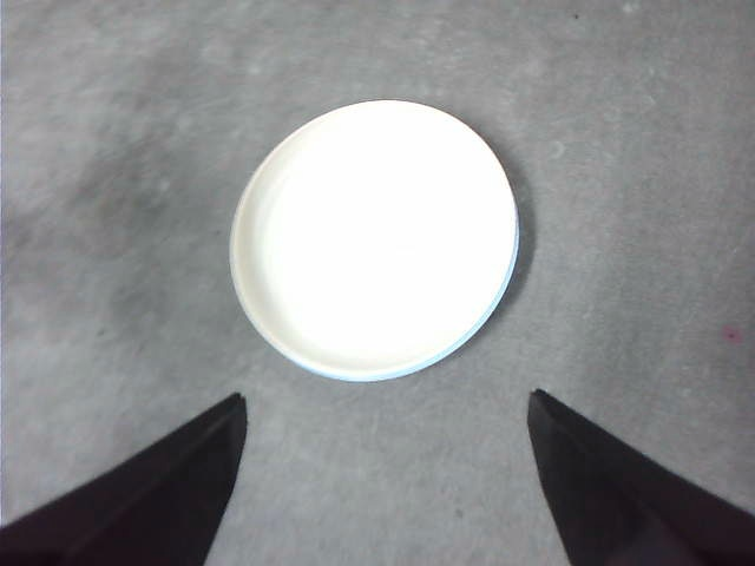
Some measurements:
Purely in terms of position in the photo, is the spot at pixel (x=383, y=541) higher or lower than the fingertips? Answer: lower
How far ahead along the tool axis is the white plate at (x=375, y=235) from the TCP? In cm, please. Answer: about 27.8 cm
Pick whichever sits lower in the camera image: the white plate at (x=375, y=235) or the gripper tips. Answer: the gripper tips
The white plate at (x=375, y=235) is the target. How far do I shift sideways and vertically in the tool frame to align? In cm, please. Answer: left: 0.9 cm, down: 3.9 cm
